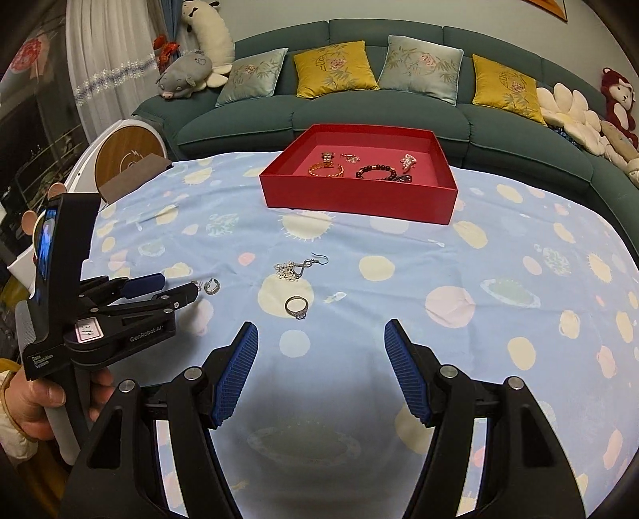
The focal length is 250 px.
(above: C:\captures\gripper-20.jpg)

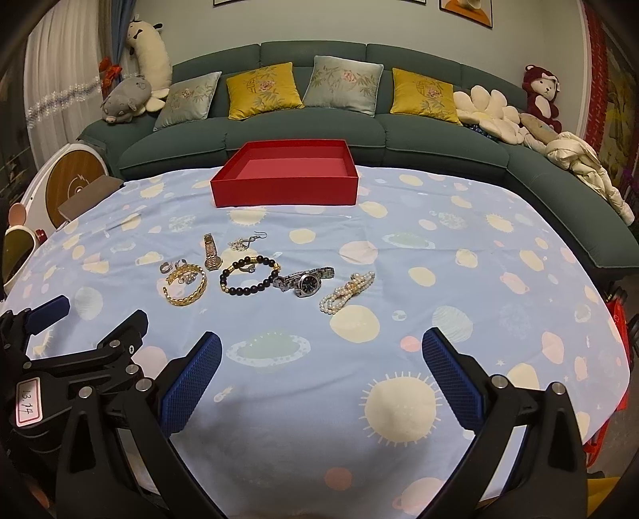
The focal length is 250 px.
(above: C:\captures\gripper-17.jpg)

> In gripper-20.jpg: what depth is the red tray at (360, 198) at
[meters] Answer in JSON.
{"value_m": 0.276}
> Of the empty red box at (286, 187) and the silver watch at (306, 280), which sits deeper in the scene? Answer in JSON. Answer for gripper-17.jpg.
{"value": "empty red box"}
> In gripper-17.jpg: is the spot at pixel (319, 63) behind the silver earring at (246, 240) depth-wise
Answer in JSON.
{"value": true}
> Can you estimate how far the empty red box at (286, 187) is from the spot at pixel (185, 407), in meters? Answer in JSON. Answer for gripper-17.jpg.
{"value_m": 0.341}
